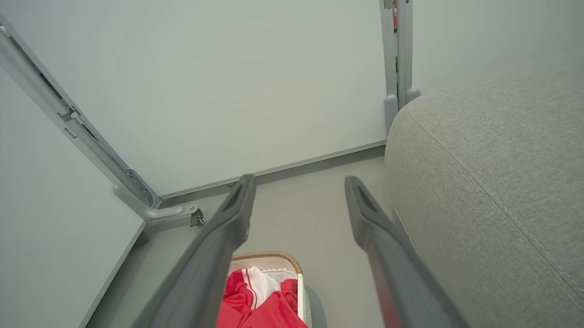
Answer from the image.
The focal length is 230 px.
The estimated depth of the seat at x=492, y=181 from the camera is 242 mm.
The spot at x=345, y=145 is more remote from the camera than the basket at x=274, y=256 by 326 mm.
The photo places the spot at x=502, y=37 at a depth of 594 mm.
The distance from the camera to the spot at x=224, y=53 minus the distance to the spot at x=249, y=312 comes out to 225 mm.
The distance from the camera to the spot at x=244, y=202 is 92 mm.
From the lens, the spot at x=395, y=274 is about 64 mm away.
